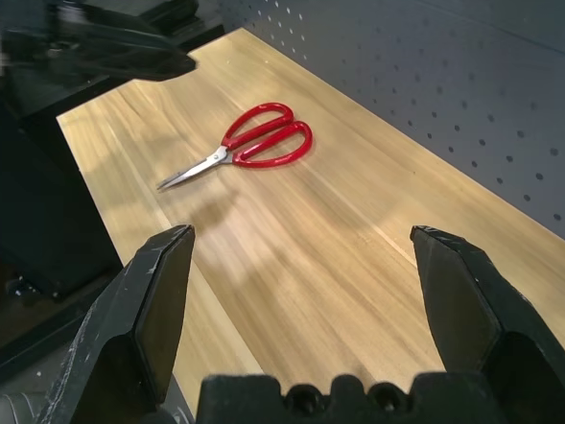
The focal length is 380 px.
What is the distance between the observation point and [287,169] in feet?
1.225

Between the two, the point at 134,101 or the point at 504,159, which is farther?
the point at 134,101

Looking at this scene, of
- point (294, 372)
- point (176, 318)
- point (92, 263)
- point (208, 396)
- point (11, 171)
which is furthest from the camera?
point (92, 263)

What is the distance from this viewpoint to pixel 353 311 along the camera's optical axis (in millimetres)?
272

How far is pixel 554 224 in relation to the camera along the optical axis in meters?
0.284

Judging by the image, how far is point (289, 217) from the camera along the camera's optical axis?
1.100 feet

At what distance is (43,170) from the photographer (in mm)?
741

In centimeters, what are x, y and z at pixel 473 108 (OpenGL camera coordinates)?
(14.7, 8.0, -29.6)

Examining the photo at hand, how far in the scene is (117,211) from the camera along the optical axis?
14.38 inches

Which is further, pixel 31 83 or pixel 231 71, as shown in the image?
pixel 31 83

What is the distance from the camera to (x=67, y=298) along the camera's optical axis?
3.274ft

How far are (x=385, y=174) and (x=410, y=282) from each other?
0.368ft

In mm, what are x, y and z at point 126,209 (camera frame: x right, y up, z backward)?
(-152, 2, -366)

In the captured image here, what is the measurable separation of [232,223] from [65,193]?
629mm

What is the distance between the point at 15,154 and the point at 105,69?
22.55 inches

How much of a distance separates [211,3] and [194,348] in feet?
2.859

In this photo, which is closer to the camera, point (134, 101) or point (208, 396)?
point (208, 396)

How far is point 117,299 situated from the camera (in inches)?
3.38

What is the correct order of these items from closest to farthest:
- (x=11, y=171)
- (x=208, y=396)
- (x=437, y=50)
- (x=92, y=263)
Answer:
(x=208, y=396)
(x=437, y=50)
(x=11, y=171)
(x=92, y=263)

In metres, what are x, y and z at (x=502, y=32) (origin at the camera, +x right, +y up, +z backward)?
(0.141, 0.115, -0.247)

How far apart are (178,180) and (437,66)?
25.3 centimetres

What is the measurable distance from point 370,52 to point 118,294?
0.342 meters

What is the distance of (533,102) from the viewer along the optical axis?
25.2cm
